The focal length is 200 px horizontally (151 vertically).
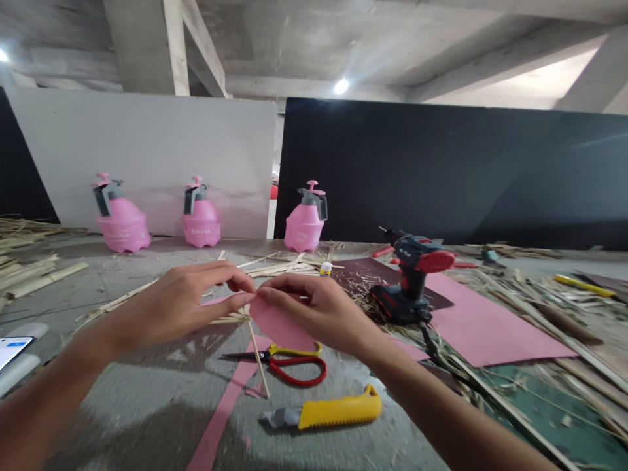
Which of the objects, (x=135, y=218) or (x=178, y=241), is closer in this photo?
(x=135, y=218)

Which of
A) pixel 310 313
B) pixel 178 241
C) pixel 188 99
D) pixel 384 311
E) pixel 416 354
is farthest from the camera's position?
pixel 178 241

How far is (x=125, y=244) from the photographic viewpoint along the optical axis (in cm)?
53.1

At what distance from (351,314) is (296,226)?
50.8 cm

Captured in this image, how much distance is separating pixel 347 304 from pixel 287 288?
0.07 meters

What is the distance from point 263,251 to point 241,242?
134 mm

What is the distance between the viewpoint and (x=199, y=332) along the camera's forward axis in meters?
0.35

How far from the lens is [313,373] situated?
1.062 feet

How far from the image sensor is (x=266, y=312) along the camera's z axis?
0.687 ft

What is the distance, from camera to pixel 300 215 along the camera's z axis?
0.68 meters

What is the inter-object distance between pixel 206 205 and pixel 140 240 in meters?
0.27

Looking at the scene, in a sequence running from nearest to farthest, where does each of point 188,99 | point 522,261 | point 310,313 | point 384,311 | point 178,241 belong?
point 310,313 → point 384,311 → point 188,99 → point 178,241 → point 522,261

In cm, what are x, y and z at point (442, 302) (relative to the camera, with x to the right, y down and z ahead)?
(28.5, 20.6, 55.3)

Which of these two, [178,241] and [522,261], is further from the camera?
[522,261]

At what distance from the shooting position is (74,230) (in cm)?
64.0

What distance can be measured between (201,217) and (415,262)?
58.8cm

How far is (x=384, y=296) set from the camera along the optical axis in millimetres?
501

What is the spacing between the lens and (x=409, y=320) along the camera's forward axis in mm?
458

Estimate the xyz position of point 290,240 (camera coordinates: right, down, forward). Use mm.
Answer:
(-83, 21, 716)

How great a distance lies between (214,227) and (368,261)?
1.776 feet

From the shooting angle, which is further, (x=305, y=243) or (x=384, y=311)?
(x=305, y=243)

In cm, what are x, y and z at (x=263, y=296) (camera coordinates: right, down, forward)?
(-5.4, 8.7, 21.3)

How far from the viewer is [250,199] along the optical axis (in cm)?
71.5
